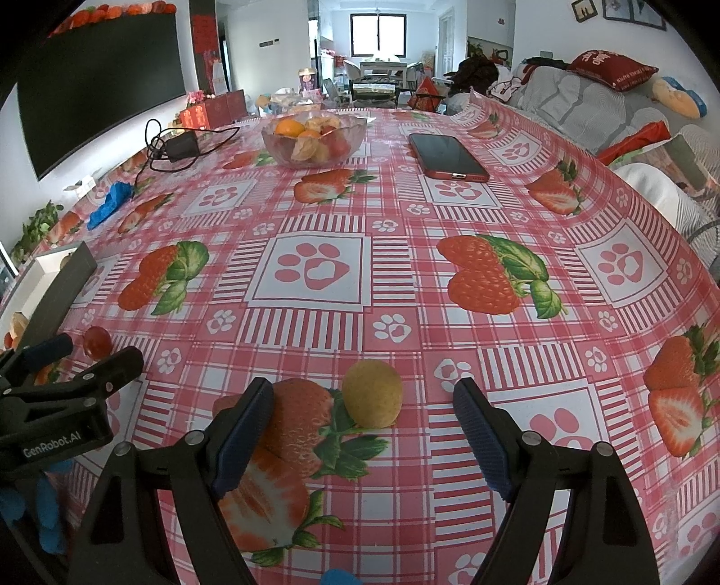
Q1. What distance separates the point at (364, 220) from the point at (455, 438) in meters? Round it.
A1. Roughly 0.17 m.

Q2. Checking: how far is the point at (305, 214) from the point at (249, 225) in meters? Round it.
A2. That's roughly 0.05 m.

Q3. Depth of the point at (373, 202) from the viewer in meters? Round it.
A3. Its depth is about 0.23 m.

